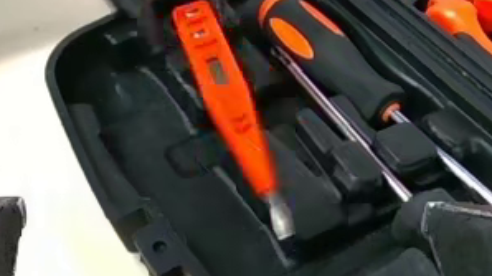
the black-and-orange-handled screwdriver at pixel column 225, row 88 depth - 25.3 cm
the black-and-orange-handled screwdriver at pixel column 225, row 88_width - 1.6 cm
